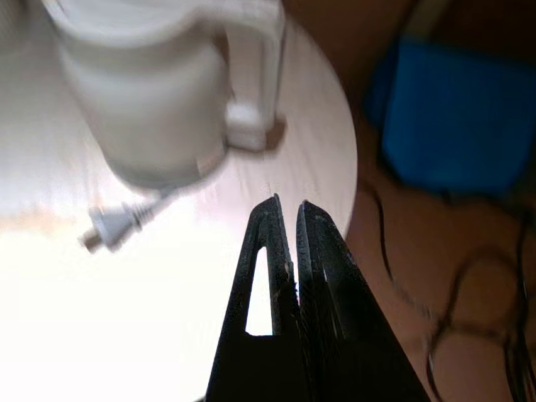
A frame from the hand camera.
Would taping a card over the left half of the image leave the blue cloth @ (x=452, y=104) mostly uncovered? Yes
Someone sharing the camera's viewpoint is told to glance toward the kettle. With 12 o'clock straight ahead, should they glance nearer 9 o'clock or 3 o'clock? 9 o'clock
